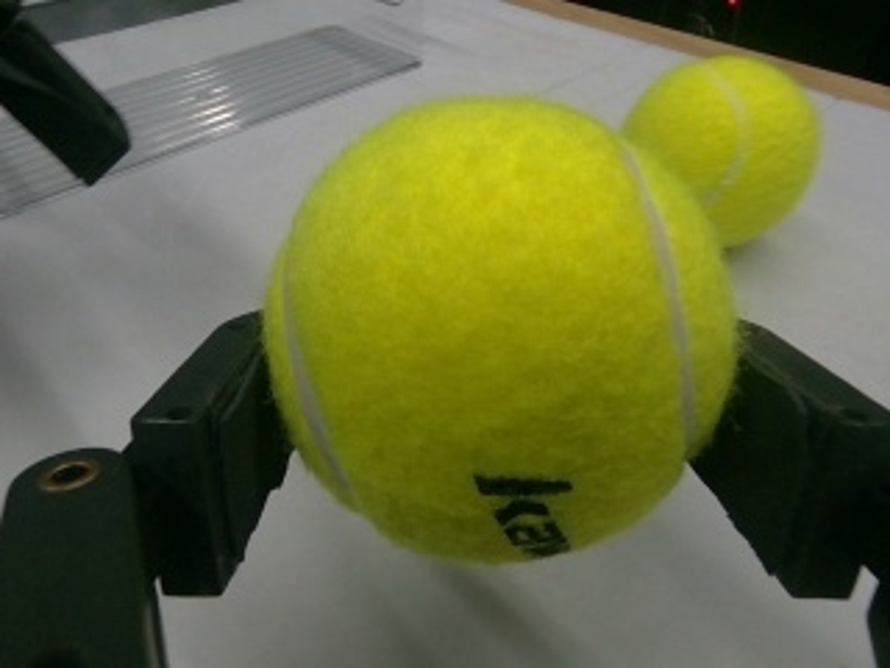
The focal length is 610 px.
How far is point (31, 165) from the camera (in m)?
0.270
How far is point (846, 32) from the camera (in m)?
1.329
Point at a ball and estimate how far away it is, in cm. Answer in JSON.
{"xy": [502, 318], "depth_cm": 5.0}
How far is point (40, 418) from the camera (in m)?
0.170
